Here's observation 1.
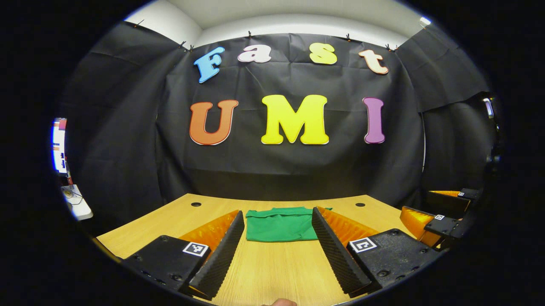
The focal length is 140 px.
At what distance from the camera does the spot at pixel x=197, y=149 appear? The camera is separated from the spot at pixel x=197, y=149 by 65.6cm.
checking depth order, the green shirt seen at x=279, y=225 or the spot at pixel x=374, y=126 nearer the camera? In this photo, of the green shirt seen at x=279, y=225 and the spot at pixel x=374, y=126, the one closer to the camera is the green shirt seen at x=279, y=225.
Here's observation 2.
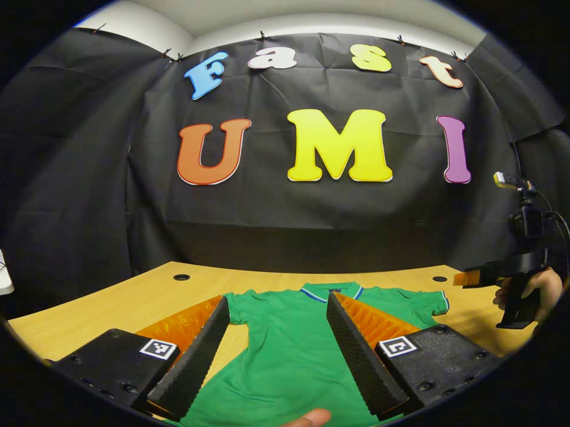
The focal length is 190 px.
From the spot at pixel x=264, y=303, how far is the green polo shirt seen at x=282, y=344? The distance of the spot at pixel x=264, y=303 from the green polo shirt seen at x=282, y=344 is about 14.4cm.
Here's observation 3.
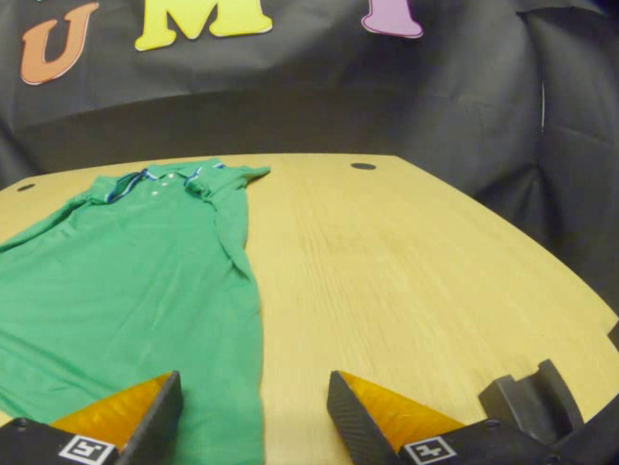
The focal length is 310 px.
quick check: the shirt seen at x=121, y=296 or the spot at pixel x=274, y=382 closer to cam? From the camera's viewpoint, the closer of the shirt seen at x=121, y=296 and the spot at pixel x=274, y=382 is the spot at pixel x=274, y=382.
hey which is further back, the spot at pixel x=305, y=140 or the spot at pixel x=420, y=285 Of the two, the spot at pixel x=305, y=140 and the spot at pixel x=420, y=285, the farther is the spot at pixel x=305, y=140.
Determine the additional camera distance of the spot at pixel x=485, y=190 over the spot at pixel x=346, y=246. Along the optical axis, the spot at pixel x=485, y=190 is offset behind the spot at pixel x=346, y=246 by 41.5cm.
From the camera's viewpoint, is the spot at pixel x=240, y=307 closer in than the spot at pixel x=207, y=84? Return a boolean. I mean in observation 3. true
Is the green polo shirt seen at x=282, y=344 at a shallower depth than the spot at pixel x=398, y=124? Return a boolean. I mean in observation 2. true
